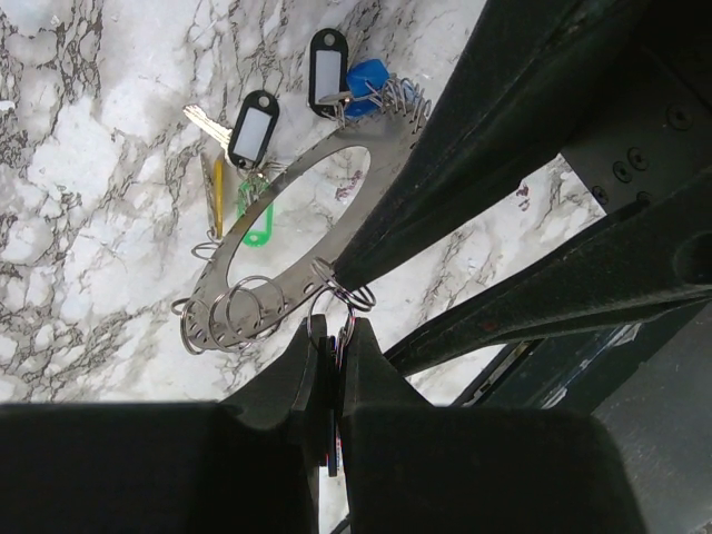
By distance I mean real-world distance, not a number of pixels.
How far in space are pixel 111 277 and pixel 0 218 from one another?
7.1 centimetres

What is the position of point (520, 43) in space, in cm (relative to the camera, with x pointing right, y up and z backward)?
(2.9, 4.1, -7.8)

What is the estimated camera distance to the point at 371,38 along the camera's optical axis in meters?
0.255

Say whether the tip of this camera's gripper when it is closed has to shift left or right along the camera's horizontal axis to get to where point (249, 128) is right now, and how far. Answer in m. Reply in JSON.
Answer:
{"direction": "left", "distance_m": 0.060}

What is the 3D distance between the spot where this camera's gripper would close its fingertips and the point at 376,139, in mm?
91

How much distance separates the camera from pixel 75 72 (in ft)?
0.779

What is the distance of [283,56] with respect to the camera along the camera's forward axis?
251 millimetres

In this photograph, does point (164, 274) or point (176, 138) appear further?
point (164, 274)

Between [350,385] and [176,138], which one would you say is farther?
[176,138]

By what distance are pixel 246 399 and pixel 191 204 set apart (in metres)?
0.233

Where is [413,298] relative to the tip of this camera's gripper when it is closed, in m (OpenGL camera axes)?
(0.050, -0.002, -0.203)

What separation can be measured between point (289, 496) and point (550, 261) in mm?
62

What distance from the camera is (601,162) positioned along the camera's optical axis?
0.400 ft

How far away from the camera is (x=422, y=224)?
0.110m

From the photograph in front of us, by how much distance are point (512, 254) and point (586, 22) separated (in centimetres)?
29.2

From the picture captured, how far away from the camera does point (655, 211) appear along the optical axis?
0.069 m

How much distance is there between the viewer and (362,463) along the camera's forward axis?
3.2 cm

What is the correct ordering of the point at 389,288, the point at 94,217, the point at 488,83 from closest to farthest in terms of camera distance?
the point at 488,83
the point at 94,217
the point at 389,288

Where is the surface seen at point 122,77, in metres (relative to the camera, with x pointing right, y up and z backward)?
(-0.133, 0.110, -0.242)

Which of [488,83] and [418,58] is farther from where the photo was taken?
[418,58]

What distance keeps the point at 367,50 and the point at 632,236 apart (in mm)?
228

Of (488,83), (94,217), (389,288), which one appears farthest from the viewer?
(389,288)

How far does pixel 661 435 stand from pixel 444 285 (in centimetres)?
37.8

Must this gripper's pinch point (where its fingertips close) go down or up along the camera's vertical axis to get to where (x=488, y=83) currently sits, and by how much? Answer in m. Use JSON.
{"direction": "up", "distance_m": 0.056}

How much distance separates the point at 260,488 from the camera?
5.4 centimetres

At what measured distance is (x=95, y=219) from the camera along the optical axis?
0.277 meters

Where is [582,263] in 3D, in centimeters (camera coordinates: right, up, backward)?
(4.1, 0.2, -7.9)
